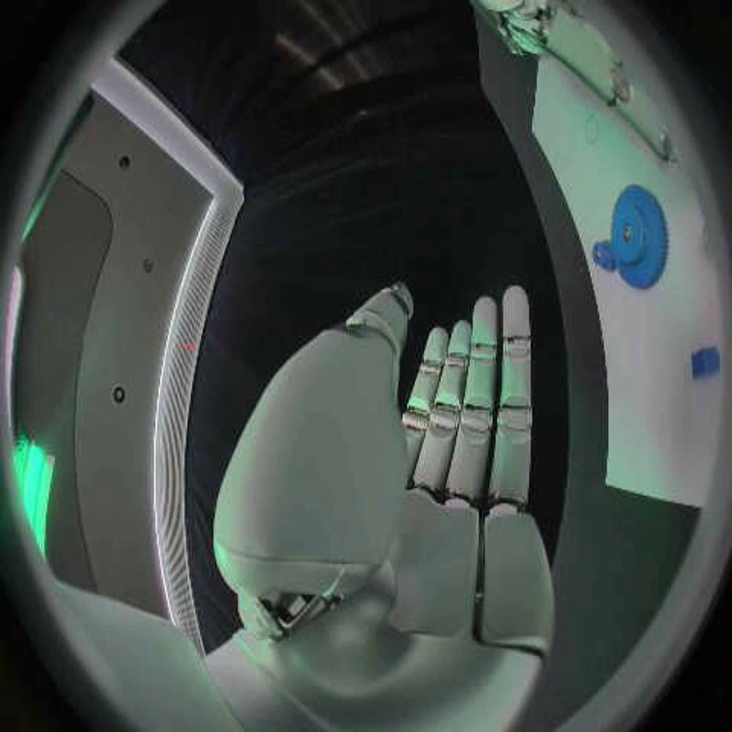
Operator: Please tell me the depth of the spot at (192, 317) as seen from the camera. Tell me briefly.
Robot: Depth: 0.807 m.
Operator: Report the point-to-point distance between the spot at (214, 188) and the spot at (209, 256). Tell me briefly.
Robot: About 0.404 m apart.
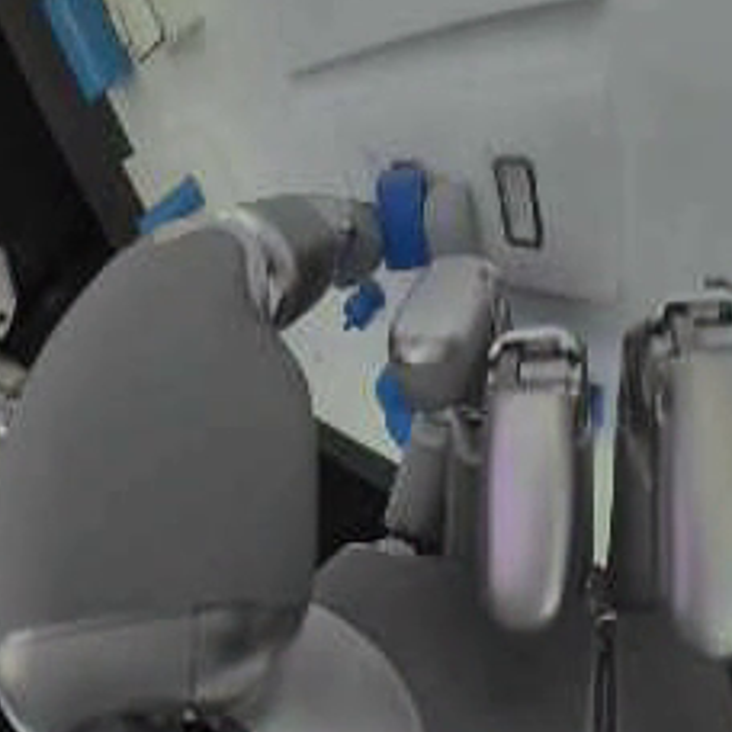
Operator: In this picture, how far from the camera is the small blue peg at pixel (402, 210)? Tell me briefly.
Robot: 0.121 m.
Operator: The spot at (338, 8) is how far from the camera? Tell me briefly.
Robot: Around 0.104 m.
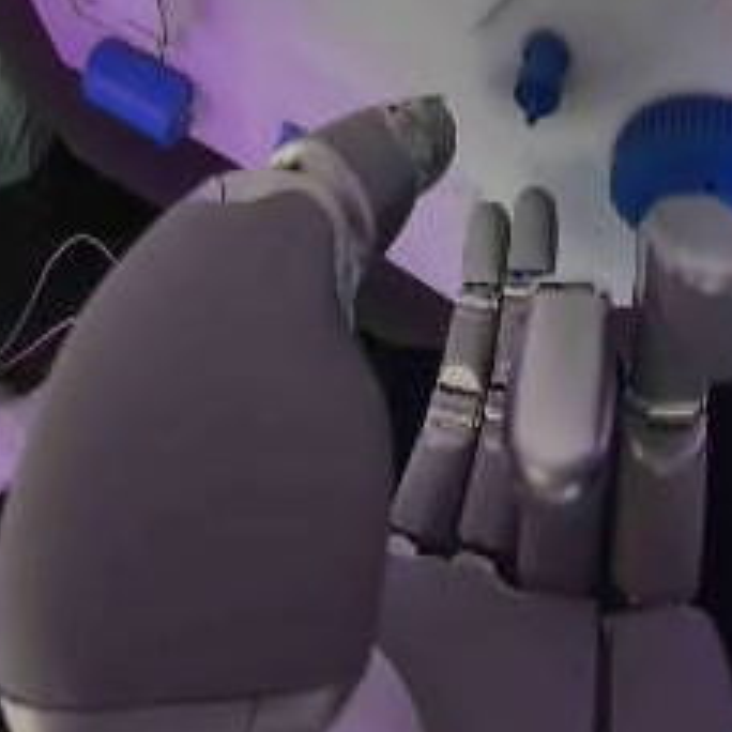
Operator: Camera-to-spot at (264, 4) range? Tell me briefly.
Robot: Estimated at 0.131 m.
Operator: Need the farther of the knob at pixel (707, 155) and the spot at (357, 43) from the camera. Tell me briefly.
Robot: It would be the spot at (357, 43).
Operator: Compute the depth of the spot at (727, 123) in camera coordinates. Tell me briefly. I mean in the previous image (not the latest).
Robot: I'd say 0.068 m.
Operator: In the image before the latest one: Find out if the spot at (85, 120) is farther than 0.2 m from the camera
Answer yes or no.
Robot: yes
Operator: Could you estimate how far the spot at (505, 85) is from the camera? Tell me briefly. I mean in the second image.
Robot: It's about 0.095 m away.
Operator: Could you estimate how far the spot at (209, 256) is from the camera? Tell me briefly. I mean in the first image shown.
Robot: Estimated at 0.864 m.
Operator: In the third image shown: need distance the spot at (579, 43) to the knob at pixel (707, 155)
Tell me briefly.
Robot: It comes to 0.044 m.
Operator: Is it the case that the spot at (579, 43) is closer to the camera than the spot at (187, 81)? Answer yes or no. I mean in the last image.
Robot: yes
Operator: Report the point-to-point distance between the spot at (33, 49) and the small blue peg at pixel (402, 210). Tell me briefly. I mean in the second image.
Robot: approx 0.468 m
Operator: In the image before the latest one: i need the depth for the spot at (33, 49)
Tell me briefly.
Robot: 0.322 m.
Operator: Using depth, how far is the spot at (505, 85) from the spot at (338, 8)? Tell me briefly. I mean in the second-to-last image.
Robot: It's about 0.050 m.
